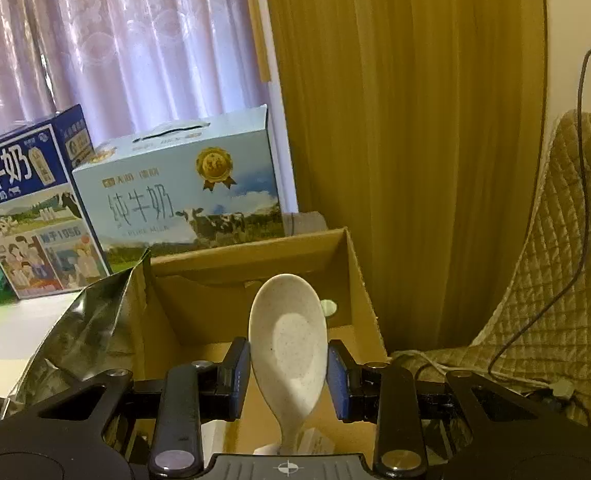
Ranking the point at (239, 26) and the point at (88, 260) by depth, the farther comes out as the point at (239, 26).
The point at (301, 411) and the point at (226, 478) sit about 8.8 centimeters from each other.
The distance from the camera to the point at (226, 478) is 5.2 centimeters.
